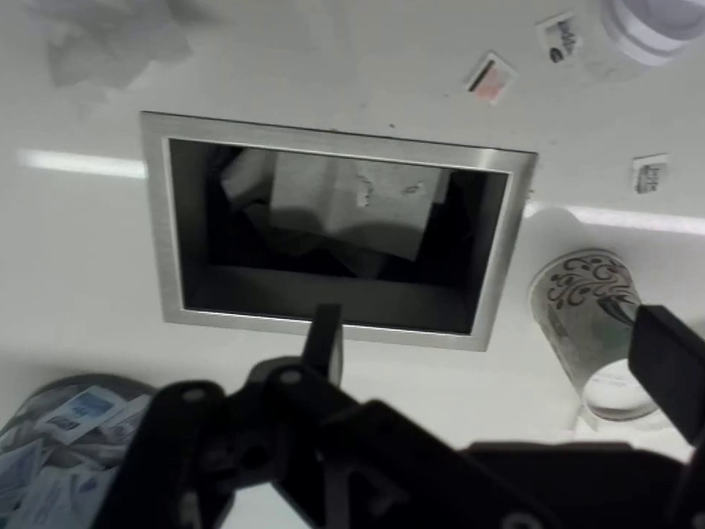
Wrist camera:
Query: nearer the camera? the spot at (551, 462) or the paper cup at pixel (582, 324)
Result: the spot at (551, 462)
Query: nearer the camera? the spot at (573, 118) or the spot at (207, 311)
Result: the spot at (573, 118)
Query: nearer the camera? the spot at (4, 279) or the spot at (514, 213)
Result: the spot at (514, 213)
Query: need distance the paper cup at pixel (582, 324) to the spot at (551, 462)
Result: ~30.8 cm
Query: What distance is the spot at (554, 280) from the camera at?
Result: ~41.7 cm
